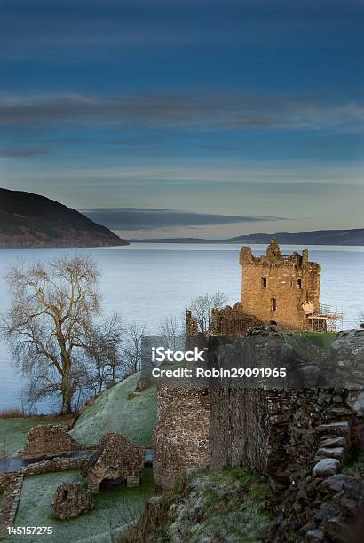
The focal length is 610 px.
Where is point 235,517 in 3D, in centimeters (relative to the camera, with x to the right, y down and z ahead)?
(72, 329, 812)

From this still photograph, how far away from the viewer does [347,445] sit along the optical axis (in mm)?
7727

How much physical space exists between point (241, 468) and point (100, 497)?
12283 millimetres

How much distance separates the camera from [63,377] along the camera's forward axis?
38938 mm

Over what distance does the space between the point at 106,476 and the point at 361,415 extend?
48.6 feet

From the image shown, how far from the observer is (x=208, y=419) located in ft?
61.6

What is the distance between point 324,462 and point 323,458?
0.34 metres

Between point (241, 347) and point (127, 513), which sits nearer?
point (241, 347)

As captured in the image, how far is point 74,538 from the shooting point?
17359 millimetres

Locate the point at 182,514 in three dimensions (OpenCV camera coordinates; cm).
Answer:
(1, 375, 939)

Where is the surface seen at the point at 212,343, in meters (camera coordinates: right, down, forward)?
(0.88, 2.09, 17.55)

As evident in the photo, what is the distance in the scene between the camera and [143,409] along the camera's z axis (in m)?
28.6

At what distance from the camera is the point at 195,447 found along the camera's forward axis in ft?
62.6

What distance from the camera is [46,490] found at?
70.4 feet

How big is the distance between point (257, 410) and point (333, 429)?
5.85 ft

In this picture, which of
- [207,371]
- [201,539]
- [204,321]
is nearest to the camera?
[201,539]

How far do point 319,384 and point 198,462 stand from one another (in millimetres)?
11025

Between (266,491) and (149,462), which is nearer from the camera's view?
(266,491)

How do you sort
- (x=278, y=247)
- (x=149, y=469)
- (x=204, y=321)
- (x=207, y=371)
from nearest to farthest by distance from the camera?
(x=207, y=371) → (x=149, y=469) → (x=278, y=247) → (x=204, y=321)

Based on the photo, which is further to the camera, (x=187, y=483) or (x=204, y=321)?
(x=204, y=321)

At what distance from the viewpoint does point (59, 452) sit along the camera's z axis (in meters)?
26.4

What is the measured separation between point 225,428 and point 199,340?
10458 mm

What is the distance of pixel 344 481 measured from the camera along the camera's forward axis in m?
6.44
